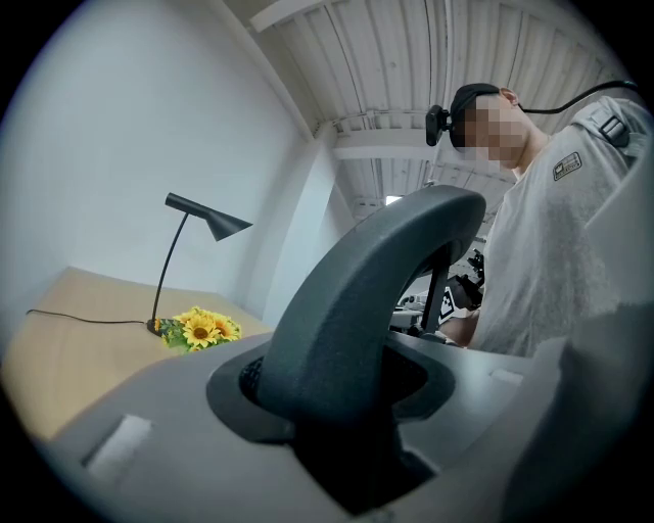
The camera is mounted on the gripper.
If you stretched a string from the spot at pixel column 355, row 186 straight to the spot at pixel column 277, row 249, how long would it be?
Around 2.19 m

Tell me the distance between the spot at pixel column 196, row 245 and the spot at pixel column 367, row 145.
Around 1.84 m

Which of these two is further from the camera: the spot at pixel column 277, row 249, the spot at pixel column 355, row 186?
The spot at pixel column 355, row 186

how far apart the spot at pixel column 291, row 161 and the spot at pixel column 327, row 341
Around 1.75 m

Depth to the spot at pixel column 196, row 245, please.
Around 0.82 m

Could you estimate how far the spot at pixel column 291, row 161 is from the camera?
Around 1.42 m

